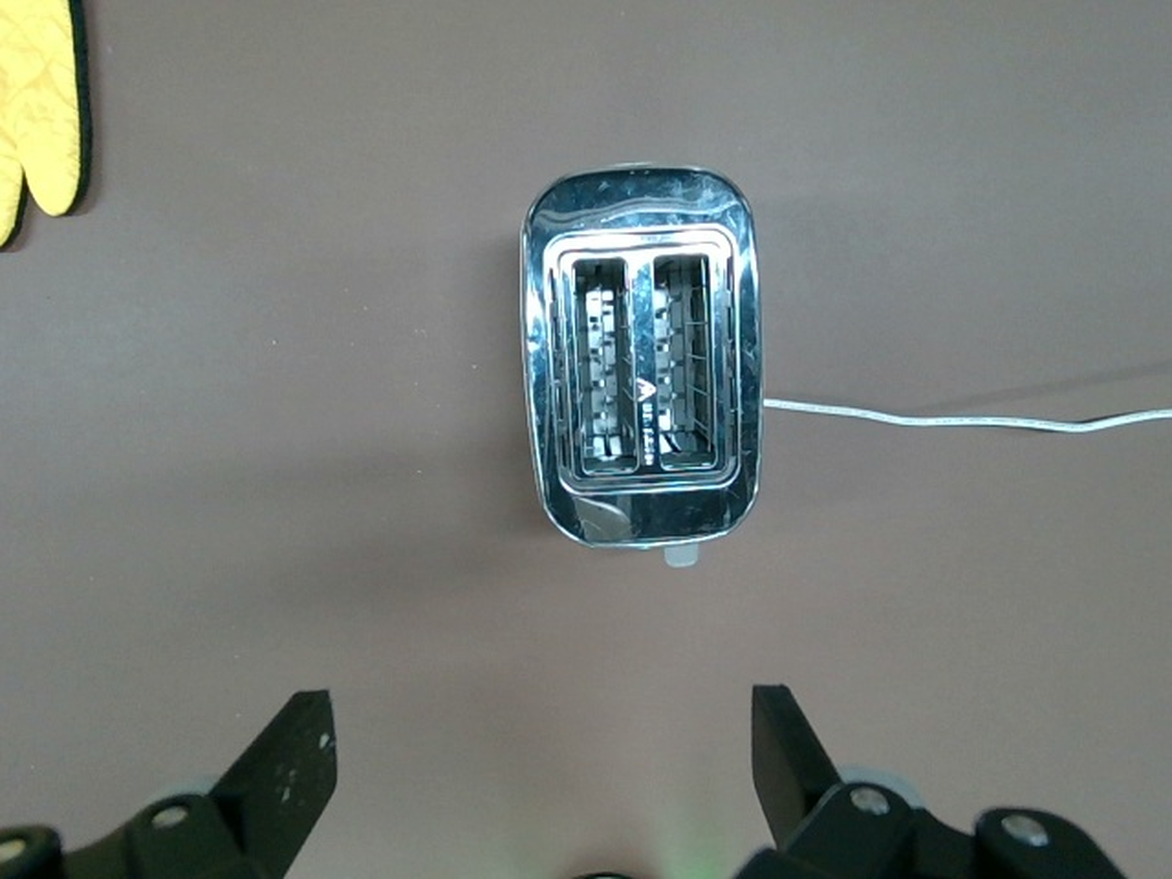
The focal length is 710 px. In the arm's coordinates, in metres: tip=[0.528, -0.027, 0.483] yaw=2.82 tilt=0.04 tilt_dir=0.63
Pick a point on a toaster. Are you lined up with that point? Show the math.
Toaster: at (638, 358)
Going straight down, the gripper lands at: (579, 463)
Offset right in the image ~ 0.039 m
Offset up in the image ~ 0.070 m
Image right, in the arm's axes = (cos(yaw), sin(yaw)) = (cos(2.82), sin(2.82)) = (-0.949, 0.316)
Image up, in the arm's axes = (-sin(yaw), cos(yaw)) = (-0.316, -0.949)
Move = offset right * image right + offset up * image up = 0.039 * (-0.949, 0.316) + 0.070 * (-0.316, -0.949) = (-0.059, -0.054) m
Target = tip + move = (0.528, -0.027) + (-0.059, -0.054) = (0.469, -0.081) m
Distance to move = sqrt((-0.059)**2 + (-0.054)**2) = 0.080 m
Lined up (within 0.02 m)? 0.080 >= 0.02, so no
